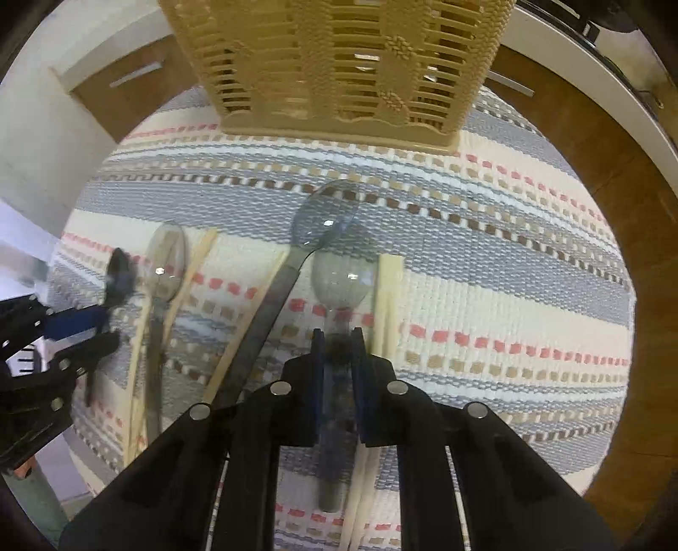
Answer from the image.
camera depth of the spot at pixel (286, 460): 4.6 inches
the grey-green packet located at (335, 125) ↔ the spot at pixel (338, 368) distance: No grey-green packet in this image
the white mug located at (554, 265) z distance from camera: Not in view
